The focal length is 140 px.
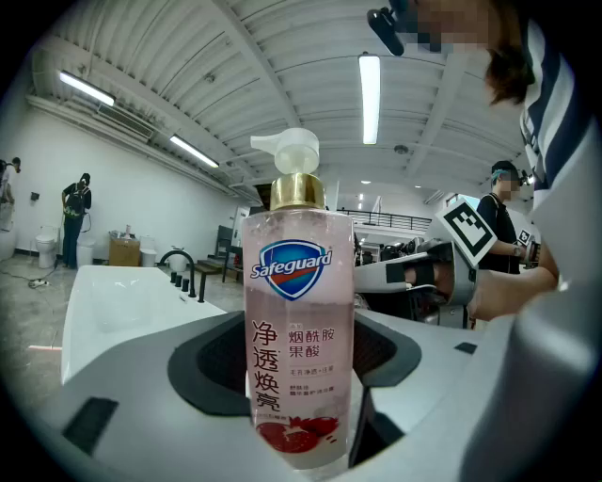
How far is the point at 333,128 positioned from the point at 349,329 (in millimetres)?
2487

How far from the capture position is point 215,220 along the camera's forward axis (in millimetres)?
4048

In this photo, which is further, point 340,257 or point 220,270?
point 220,270

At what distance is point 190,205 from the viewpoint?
10.457 feet

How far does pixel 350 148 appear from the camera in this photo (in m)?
2.122

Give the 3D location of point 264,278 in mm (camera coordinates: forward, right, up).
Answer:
(83, -21, -23)

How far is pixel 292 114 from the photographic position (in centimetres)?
151.9

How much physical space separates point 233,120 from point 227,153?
2.865 feet

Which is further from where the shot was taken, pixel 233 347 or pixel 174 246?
pixel 174 246

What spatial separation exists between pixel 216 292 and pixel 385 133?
3.760 m

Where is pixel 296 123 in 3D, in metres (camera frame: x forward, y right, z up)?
(1.671, -0.036, 1.647)

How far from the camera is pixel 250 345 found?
82 mm

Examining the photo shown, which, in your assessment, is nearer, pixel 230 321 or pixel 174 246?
pixel 230 321

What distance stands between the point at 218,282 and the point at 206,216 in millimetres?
2143

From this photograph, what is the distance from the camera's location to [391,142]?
1694 mm

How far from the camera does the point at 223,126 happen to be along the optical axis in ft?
6.143

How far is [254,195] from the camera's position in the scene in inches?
177.43

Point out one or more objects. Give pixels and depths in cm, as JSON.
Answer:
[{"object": "Safeguard bottle", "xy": [298, 312], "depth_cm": 7.9}]
